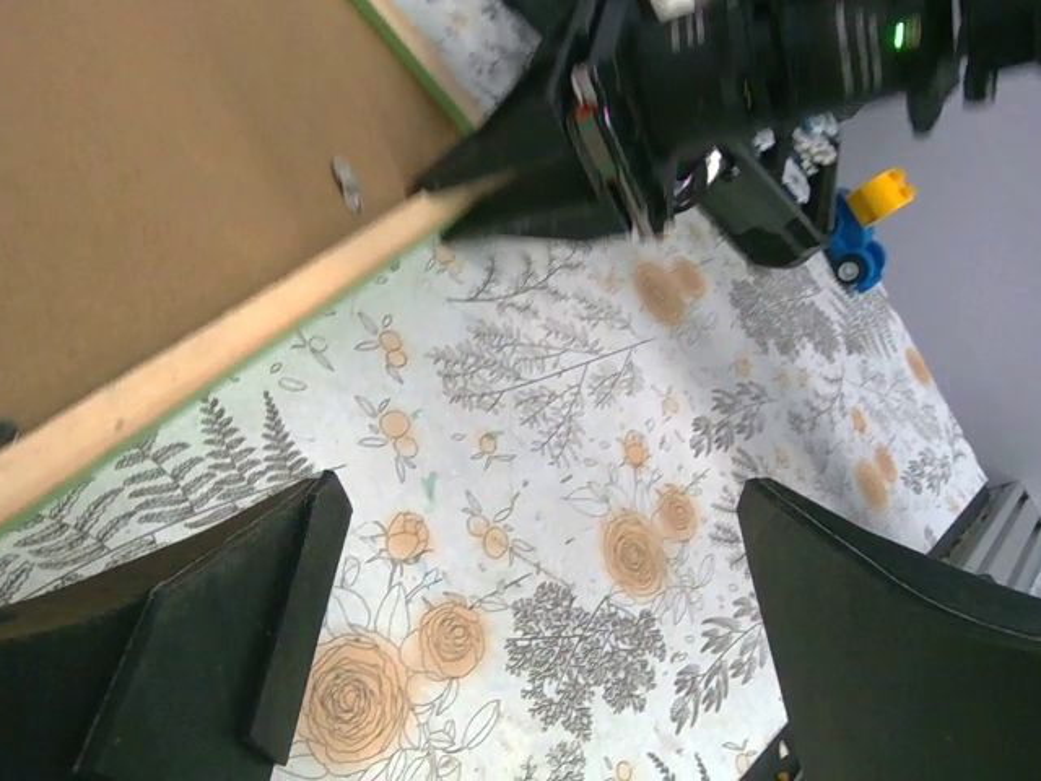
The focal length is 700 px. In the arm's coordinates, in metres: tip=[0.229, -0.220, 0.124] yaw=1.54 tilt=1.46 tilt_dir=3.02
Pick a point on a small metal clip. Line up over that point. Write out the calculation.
Small metal clip: at (347, 179)
Going straight down, the gripper lands at: (328, 601)
Gap right in the image ≈ -0.027 m (measured parallel to the ground, though from here the point appears right of the landing spot)
Gap up in the image ≈ 0.168 m
Image right, in the arm's axes = (cos(yaw), sin(yaw)) = (cos(1.54), sin(1.54)) = (0.031, 1.000)
Image up, in the arm's axes = (-sin(yaw), cos(yaw)) = (-1.000, 0.031)
Move = gap right × image right + gap up × image up = -0.027 × (0.031, 1.000) + 0.168 × (-1.000, 0.031) = (-0.169, -0.022) m
Goal = tip + move = (0.229, -0.220) + (-0.169, -0.022) = (0.060, -0.242) m
Distance to move = √((-0.169)² + (-0.022)²) = 0.170 m
Already lined up (within 0.02 m)? 0.170 ≥ 0.02, so no
